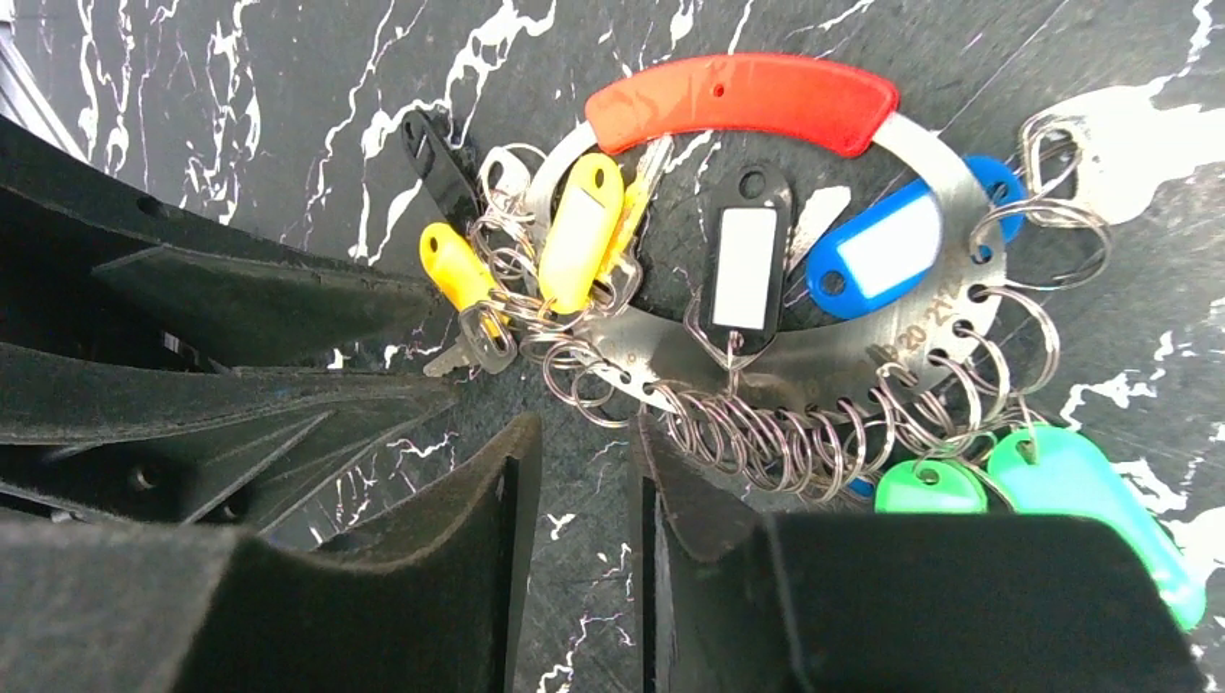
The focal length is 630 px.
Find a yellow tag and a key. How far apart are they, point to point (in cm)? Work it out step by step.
Yellow tag: pixel (588, 210), depth ≈ 17.6 cm
Key: pixel (1146, 145), depth ≈ 11.5 cm
Offset in the image plane ≈ 10.6 cm
Depth offset = 17.6 − 11.5 = 6.1 cm
Distance = √(offset in the image plane² + depth offset²) = √(10.6² + 6.1²) = 12.2 cm
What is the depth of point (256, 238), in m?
0.179
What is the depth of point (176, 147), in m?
0.327
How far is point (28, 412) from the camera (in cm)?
11.9
